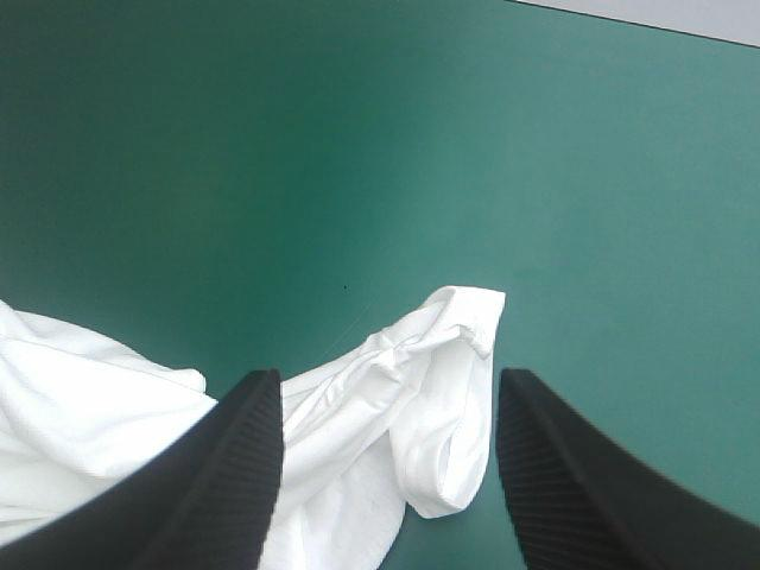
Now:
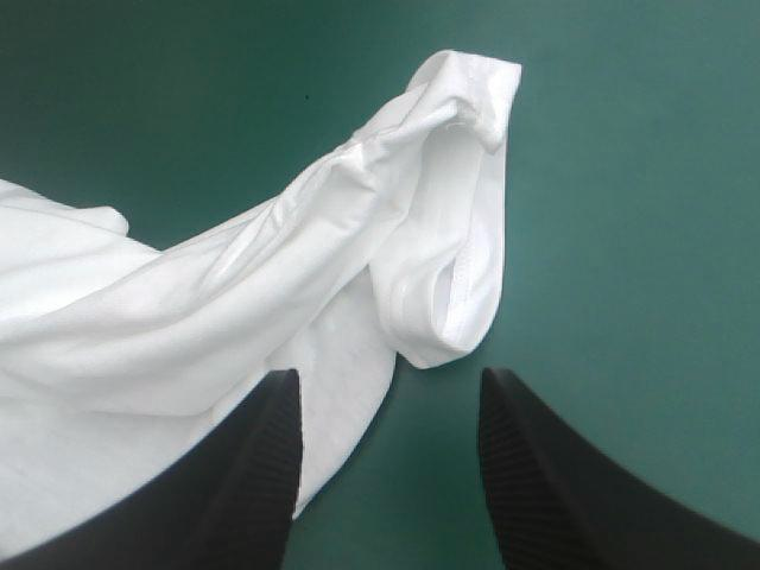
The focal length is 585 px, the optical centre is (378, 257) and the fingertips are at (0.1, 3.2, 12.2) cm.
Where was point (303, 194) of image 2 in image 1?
[349, 382]
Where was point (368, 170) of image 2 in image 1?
[396, 368]
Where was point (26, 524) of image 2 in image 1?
out of view
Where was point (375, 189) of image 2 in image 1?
[400, 381]
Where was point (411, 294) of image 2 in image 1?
[421, 459]
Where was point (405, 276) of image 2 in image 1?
[417, 443]
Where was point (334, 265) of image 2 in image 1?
[365, 432]
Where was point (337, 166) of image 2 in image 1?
[375, 365]
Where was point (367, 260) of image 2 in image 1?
[388, 426]
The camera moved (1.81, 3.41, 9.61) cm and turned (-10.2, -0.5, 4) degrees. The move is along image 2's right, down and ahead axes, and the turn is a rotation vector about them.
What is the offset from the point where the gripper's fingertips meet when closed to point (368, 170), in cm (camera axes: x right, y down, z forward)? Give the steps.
Same point in image 1: (396, 368)
Lens distortion: small
Without the rotation = (396, 368) rotated by (10.2, 0.5, -4) degrees = (405, 261)
Disparity in y = 261 - 170 = 91 px
Pixels from centre = 261 - 257 = 4 px
Depth = (focal length * move down - pixels from centre * move ahead) / disparity = (585 * 3.41 - 4 * 9.61) / 91 = (1994.85 - 38.44) / 91 = 1956.41 / 91 = 21.5 cm
Right of the camera = (x - centre x) * depth / focal length = (368 - 378) * 21.5 / 585 = -0.4 cm
Down from the camera = (y - centre y) * depth / focal length = (170 - 257) * 21.5 / 585 = -3.2 cm
Offset = (right, down, depth) - fingertips = (-0.4, -3.2, 21.5) - (0.1, 3.2, 12.2) = (-0.5, -6.4, 9.3) cm
Is that point where the fingertips would close? no
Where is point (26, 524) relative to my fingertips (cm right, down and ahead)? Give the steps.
Same point in image 1: out of view, so can't triangulate
Depth ~ 24.5 cm
Right of the camera ~ -14.6 cm
Down from the camera ~ 11.1 cm
Offset = (right, down, depth) - fingertips = (-14.6, 11.1, 24.5) - (0.1, 3.2, 12.2) = (-14.7, 7.9, 12.3) cm
Is that point where the fingertips would close? no
